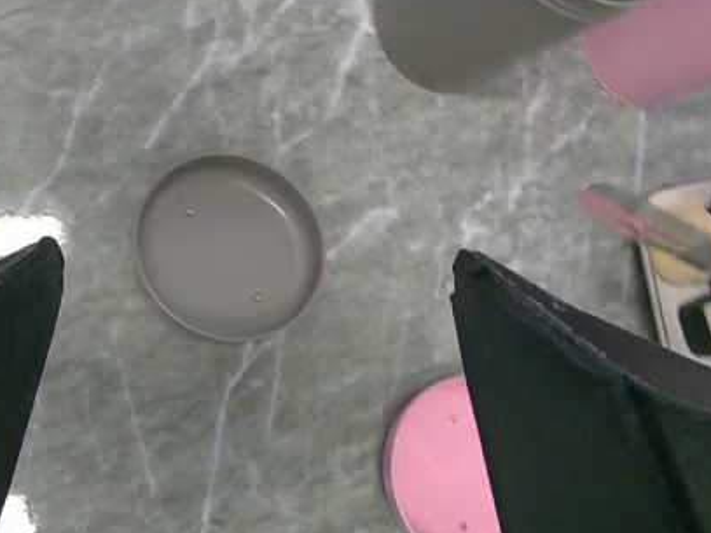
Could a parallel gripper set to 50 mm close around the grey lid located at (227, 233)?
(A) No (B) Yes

A

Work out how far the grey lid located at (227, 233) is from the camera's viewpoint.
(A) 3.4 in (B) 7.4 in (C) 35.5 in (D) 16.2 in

D

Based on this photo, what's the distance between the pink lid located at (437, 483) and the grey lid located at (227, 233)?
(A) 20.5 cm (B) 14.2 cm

A

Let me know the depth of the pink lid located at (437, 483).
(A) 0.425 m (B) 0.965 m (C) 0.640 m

A

